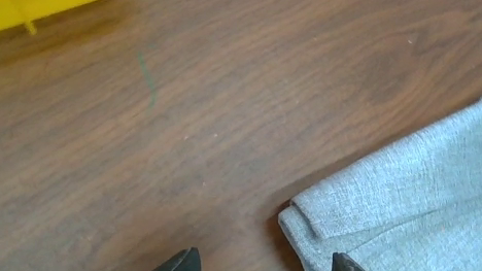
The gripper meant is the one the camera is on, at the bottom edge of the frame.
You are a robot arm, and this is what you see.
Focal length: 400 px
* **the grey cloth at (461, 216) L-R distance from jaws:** Right 12.8 centimetres.
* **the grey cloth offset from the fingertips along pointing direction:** 8.8 centimetres.
